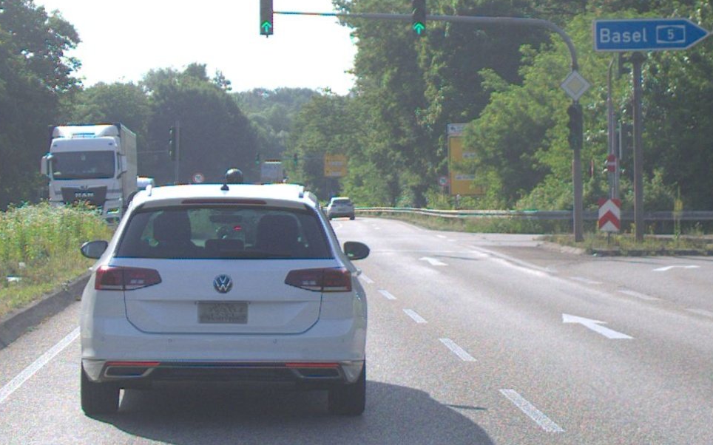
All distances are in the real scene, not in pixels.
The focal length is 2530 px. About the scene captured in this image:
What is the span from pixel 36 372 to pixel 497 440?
5.74 metres

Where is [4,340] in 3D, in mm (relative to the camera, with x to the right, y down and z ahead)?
(-3060, 1017, 21906)

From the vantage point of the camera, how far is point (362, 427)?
15149 mm

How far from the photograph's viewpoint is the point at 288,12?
64101 millimetres

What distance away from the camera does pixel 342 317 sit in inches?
570

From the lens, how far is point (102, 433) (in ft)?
49.6

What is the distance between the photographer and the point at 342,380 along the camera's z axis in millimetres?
14444

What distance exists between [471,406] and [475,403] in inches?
4.5

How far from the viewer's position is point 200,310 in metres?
14.4

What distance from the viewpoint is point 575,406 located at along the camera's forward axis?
17384mm

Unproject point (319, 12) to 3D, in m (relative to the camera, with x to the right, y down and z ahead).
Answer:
(-0.93, -5.31, 64.40)

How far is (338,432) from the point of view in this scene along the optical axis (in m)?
15.5

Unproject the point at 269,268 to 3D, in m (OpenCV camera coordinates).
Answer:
(-0.50, 0.26, 14.41)

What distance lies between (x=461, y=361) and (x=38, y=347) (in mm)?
3998

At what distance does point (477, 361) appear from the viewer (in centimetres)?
2132

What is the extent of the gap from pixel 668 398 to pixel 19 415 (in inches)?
191
